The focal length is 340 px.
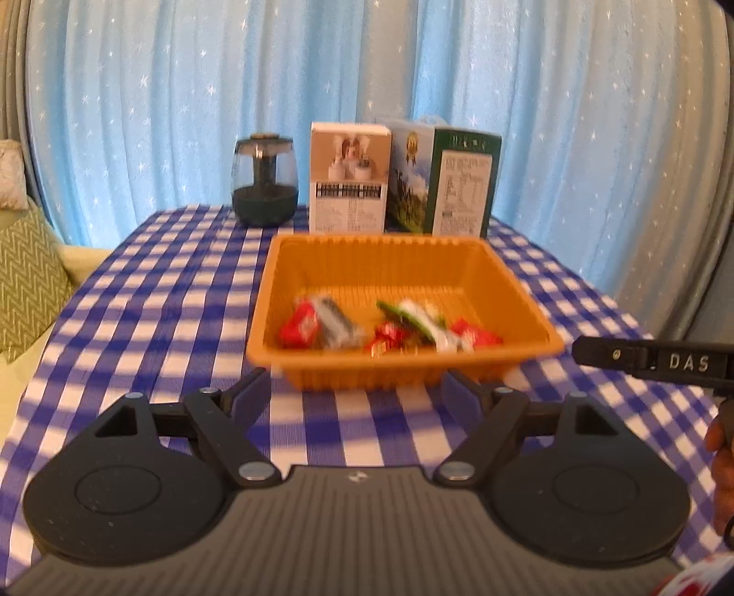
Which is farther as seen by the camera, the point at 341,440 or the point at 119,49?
the point at 119,49

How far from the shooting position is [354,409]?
0.28 metres

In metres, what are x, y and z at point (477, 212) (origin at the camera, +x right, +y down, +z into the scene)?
(0.203, -0.131, 0.539)

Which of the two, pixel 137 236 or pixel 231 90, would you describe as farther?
pixel 231 90

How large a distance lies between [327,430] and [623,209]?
1.08 meters

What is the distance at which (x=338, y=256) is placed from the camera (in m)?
0.42

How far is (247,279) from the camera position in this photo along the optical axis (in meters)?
0.44

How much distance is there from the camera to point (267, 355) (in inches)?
9.49

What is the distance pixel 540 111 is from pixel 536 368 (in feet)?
2.41

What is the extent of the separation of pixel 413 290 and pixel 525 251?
300 millimetres

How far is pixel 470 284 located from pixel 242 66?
0.75 meters

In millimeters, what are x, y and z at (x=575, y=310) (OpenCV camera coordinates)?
(323, 30, 431)

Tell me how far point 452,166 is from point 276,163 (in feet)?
1.03

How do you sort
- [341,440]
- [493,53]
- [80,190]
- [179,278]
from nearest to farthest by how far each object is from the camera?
[341,440]
[179,278]
[493,53]
[80,190]

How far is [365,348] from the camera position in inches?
13.40

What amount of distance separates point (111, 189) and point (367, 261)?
1026 mm

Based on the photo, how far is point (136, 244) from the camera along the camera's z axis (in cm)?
52.4

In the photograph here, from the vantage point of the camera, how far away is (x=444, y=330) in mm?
343

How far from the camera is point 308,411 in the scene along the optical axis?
0.28 meters

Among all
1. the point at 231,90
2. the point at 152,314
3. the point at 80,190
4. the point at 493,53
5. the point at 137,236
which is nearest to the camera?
the point at 152,314

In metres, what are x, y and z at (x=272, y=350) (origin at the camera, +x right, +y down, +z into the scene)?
(-0.068, 0.048, 0.267)

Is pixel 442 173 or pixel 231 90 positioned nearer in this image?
pixel 442 173

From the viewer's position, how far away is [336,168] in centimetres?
54.3
